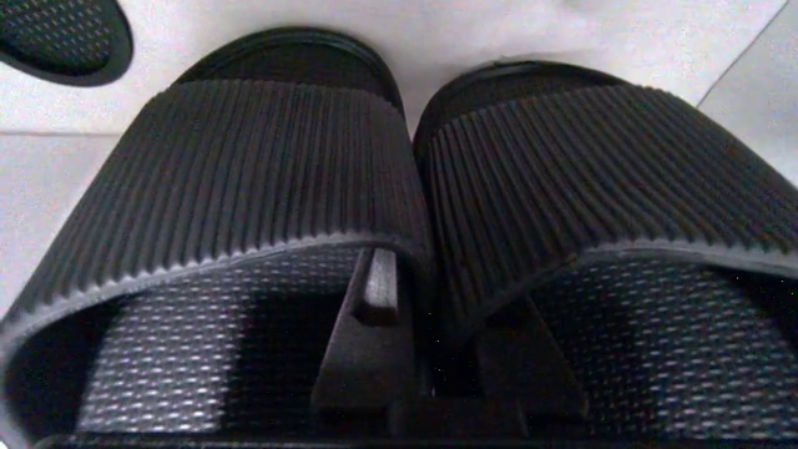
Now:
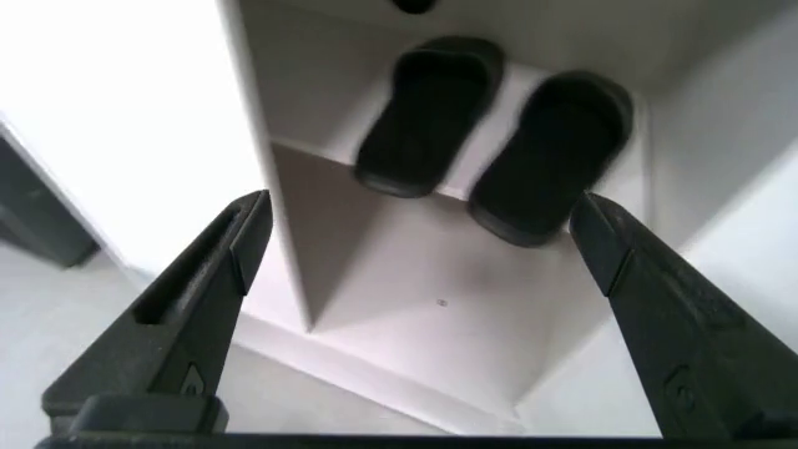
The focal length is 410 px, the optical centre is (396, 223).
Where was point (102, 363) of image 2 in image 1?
on the gripper
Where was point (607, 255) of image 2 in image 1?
on the gripper
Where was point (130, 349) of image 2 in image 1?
on the gripper
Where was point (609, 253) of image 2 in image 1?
on the gripper
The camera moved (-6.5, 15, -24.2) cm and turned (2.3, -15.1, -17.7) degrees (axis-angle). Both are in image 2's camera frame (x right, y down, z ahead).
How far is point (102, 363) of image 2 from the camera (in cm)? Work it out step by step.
Match in image 1: it moves with the camera, so can't triangulate
Estimated depth ≈ 6.9 cm
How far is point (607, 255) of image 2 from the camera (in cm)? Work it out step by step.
Match in image 1: it moves with the camera, so can't triangulate
Estimated depth ≈ 11.1 cm
